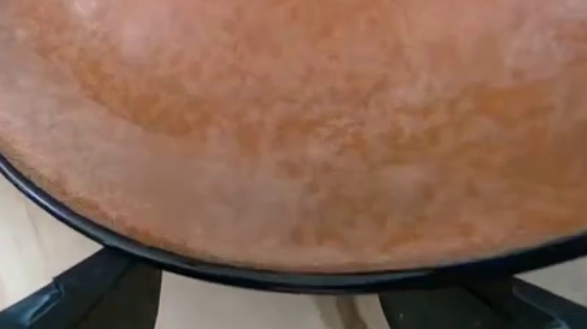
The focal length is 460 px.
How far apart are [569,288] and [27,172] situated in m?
0.125

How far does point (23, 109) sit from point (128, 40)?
28 millimetres

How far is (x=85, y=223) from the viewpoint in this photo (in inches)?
3.18

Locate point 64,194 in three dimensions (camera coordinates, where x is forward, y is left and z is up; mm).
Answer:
(84, 44, -6)

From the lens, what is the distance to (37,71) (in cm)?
9.8

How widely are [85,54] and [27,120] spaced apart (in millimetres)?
21

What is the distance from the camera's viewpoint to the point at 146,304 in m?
0.087

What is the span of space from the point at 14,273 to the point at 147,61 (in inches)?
3.43

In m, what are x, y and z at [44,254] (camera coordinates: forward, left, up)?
(0.135, 0.078, -0.028)

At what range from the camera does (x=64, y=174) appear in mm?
87

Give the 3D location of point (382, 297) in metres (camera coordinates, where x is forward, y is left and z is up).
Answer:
(0.106, -0.019, -0.029)

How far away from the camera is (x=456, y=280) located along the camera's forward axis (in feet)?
0.256

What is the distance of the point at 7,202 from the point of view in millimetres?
138

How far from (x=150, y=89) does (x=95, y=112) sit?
0.043 ft

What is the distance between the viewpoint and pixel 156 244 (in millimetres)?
80

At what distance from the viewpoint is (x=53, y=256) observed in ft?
0.443

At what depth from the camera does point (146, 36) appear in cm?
10.4
